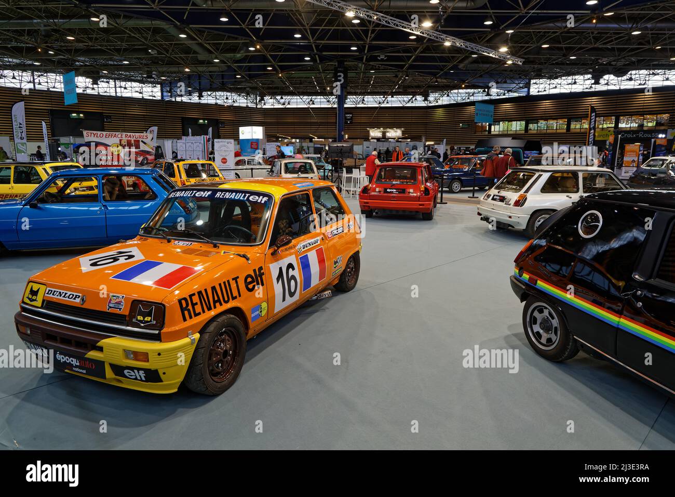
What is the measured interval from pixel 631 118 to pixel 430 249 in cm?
2937

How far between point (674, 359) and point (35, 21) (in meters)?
27.1

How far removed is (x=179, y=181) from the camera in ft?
38.9

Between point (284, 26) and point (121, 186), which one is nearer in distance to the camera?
point (121, 186)

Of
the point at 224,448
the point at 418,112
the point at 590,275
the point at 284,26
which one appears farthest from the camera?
the point at 418,112

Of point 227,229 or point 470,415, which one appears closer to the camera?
point 470,415

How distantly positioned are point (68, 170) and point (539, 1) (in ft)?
55.9

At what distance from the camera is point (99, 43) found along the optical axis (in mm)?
24328

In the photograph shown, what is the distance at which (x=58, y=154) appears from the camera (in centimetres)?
2145

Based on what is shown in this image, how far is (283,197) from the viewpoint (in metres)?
3.95

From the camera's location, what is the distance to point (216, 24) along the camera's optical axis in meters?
18.2

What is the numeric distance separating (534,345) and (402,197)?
739cm

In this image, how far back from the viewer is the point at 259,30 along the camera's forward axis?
19.8 m

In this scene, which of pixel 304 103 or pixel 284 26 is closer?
pixel 284 26

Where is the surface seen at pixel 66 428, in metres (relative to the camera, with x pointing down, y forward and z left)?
(1.22, 2.66, 1.83)

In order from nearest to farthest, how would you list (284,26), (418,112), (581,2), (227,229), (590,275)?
(590,275)
(227,229)
(581,2)
(284,26)
(418,112)

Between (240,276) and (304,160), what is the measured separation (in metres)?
11.9

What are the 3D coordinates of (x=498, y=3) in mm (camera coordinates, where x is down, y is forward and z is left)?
(-10044, 16156, -6607)

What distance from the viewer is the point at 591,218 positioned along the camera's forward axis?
3221 mm

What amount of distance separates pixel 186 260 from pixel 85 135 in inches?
758

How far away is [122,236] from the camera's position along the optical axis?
6.88m

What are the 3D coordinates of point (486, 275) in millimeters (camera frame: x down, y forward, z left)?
(431, 6332, -2405)

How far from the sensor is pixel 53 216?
21.1ft
